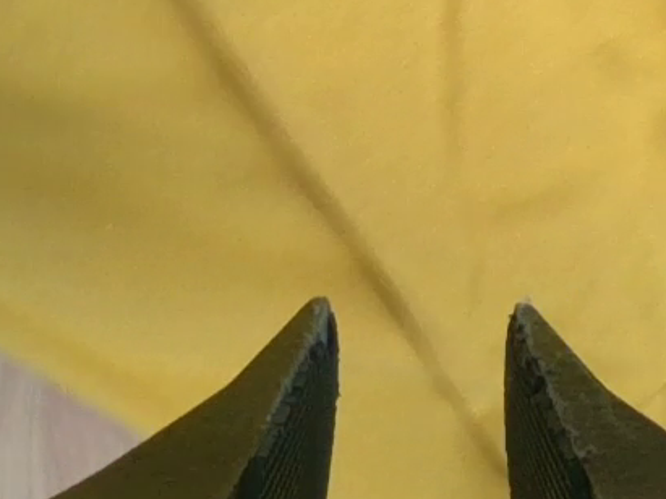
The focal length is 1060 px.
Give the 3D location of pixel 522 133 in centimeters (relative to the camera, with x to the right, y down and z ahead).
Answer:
(4.6, -2.8, 25.2)

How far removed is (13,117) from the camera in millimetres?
212

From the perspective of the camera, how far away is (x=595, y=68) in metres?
0.247

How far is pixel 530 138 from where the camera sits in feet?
0.832

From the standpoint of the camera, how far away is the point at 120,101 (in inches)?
8.51

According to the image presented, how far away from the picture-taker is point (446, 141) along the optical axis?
24.6 cm

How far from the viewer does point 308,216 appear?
24.6cm

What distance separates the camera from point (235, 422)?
102 mm

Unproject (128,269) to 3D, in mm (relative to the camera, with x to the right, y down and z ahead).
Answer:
(-45, 4, 239)

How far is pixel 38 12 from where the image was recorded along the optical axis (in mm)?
201

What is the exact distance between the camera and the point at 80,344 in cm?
24.7

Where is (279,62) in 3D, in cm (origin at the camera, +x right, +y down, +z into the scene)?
(-1.1, -3.9, 22.1)

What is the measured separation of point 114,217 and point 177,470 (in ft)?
0.483

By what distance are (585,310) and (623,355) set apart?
2.6cm

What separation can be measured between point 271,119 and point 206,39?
0.024m
